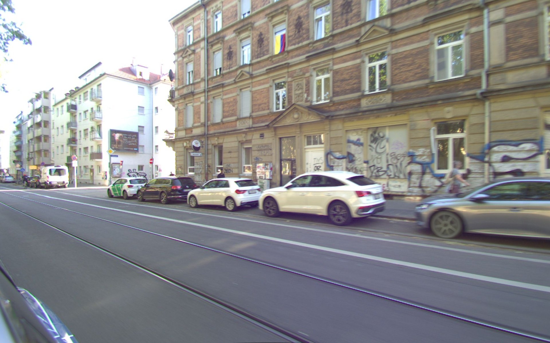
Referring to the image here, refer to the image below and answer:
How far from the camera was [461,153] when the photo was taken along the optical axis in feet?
49.8

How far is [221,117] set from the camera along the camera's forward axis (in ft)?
73.4

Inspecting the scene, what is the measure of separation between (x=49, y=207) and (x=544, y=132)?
21.6 metres

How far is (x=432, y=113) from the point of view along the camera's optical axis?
12721 millimetres

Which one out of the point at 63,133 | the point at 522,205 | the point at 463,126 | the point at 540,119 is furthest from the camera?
the point at 63,133

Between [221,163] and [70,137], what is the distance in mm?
36201

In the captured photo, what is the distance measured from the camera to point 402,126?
13831mm

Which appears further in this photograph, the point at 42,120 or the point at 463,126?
the point at 42,120

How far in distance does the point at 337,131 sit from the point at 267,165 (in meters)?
5.13

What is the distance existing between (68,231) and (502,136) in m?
15.1

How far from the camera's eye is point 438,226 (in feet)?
23.2

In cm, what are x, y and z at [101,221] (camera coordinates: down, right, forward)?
(166, -565, 955)

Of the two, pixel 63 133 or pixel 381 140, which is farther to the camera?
pixel 63 133

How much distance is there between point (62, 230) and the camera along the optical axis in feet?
25.8

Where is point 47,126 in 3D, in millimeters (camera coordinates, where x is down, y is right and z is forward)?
(-8738, -45100, 57873)

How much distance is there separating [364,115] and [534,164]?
6927 millimetres

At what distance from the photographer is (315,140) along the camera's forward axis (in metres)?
18.5

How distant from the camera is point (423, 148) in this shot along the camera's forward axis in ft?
42.5

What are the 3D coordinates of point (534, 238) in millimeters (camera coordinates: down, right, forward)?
(1394, 5584, 6044)

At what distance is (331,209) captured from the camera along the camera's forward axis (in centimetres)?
900

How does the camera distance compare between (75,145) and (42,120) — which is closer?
(75,145)

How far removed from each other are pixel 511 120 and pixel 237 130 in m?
15.3

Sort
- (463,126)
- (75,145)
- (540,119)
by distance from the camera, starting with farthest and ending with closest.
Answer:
(75,145), (463,126), (540,119)
